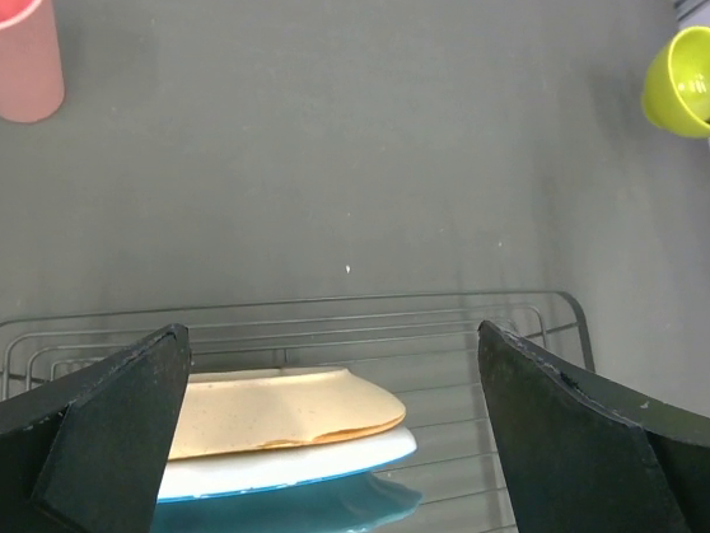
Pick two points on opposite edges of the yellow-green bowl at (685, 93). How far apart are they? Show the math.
Real size ≈ 10.3 cm
Edge pixels: (685, 29), (685, 135)
Size in pixels = 135 − 29 = 106 px
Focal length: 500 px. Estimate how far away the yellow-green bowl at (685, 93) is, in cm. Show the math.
Depth = focal length × real size / size in pixels = 500 × 10.3 / 106 = 48.6 cm
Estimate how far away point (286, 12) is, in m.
0.491
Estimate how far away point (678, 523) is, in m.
0.062
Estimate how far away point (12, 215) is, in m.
0.377
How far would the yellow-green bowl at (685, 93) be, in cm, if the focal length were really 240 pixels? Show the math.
Depth = focal length × real size / size in pixels = 240 × 10.3 / 106 = 23.3 cm
